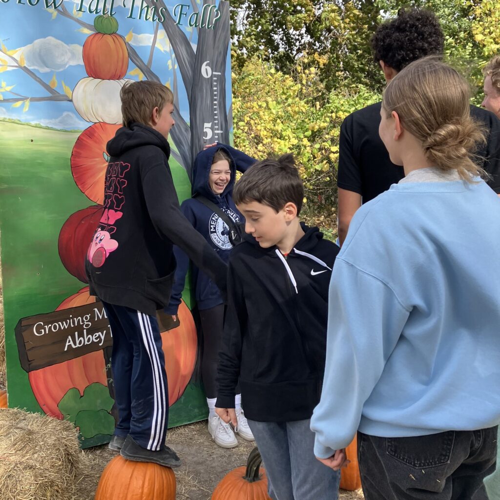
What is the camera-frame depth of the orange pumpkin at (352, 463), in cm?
301.6
